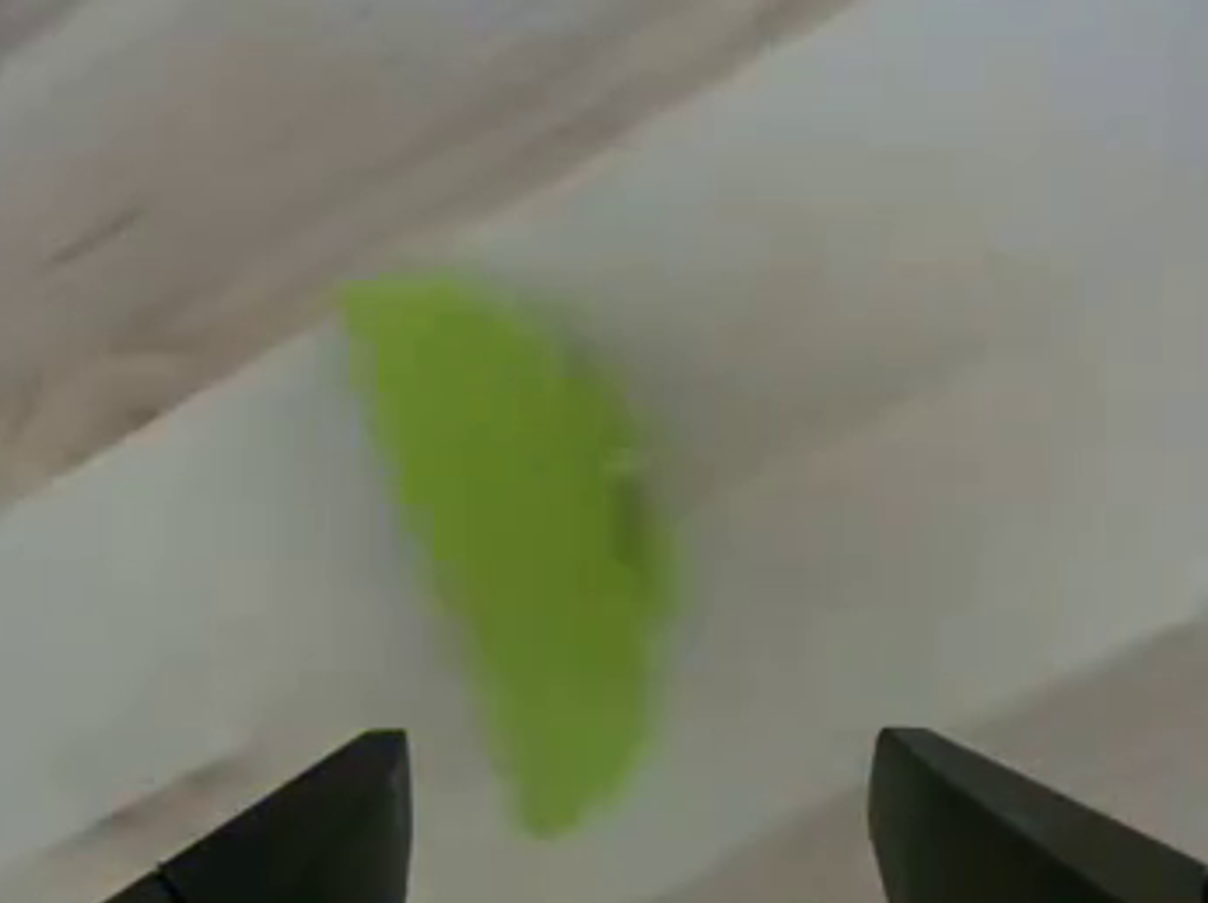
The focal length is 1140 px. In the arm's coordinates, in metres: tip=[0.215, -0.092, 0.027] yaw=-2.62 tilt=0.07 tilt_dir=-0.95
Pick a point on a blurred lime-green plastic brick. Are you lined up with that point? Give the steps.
Blurred lime-green plastic brick: at (519, 544)
Where the gripper would land: (632, 635)
Offset right in the picture ≈ -0.015 m
Offset up in the picture ≈ 0.012 m
Picture right, in the arm's axes = (cos(yaw), sin(yaw)) = (cos(-2.62), sin(-2.62)) = (-0.867, -0.498)
Picture up, in the arm's axes = (-sin(yaw), cos(yaw)) = (0.498, -0.867)
Move = offset right × picture right + offset up × picture up = -0.015 × (-0.867, -0.498) + 0.012 × (0.498, -0.867) = (0.019, -0.003) m
Goal = tip + move = (0.215, -0.092) + (0.019, -0.003) = (0.234, -0.095) m
Distance to move = √(0.019² + (-0.003)²) = 0.019 m
Lined up (within 0.02 m)? 0.019 < 0.02, so yes
